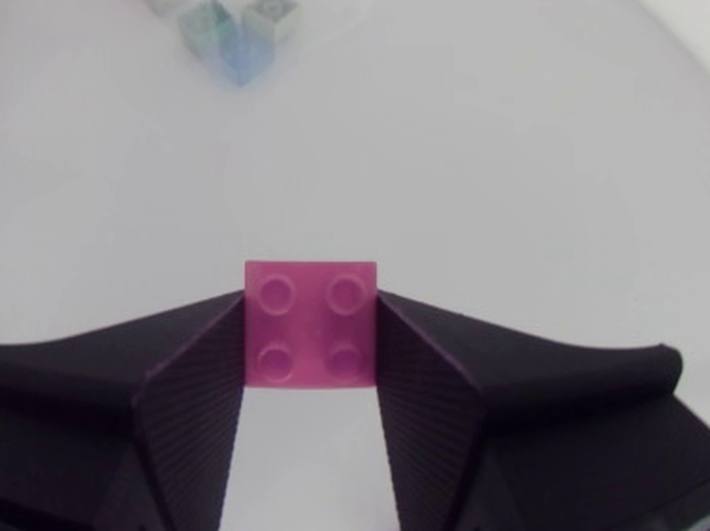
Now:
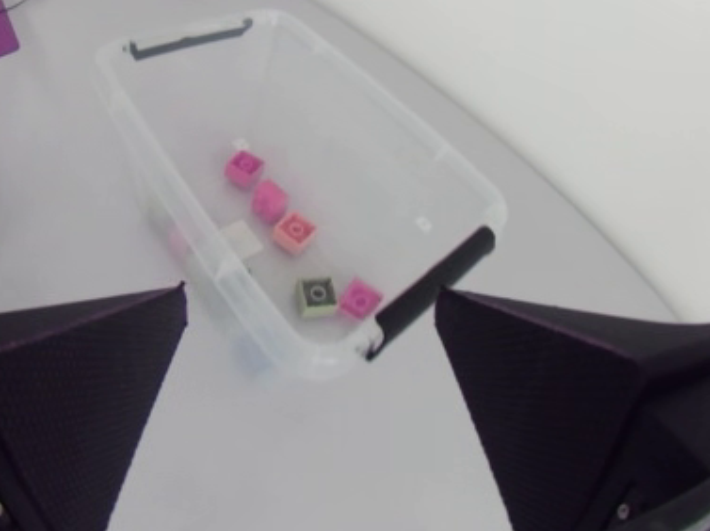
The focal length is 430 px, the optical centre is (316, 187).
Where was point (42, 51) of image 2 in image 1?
out of view
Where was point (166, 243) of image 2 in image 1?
out of view
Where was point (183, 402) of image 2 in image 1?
[135, 117]
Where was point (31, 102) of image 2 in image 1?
out of view
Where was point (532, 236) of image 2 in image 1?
out of view
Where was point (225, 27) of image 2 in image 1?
out of view
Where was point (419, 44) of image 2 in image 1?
out of view
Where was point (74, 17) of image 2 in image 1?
out of view
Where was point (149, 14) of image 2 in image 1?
out of view
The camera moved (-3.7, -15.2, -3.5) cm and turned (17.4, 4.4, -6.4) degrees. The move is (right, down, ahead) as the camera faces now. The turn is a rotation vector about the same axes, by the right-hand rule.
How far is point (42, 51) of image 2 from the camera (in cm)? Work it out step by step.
Same point in image 1: out of view, so can't triangulate
Depth: about 54.1 cm
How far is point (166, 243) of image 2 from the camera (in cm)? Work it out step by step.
Same point in image 1: out of view, so can't triangulate
Depth: about 39.1 cm
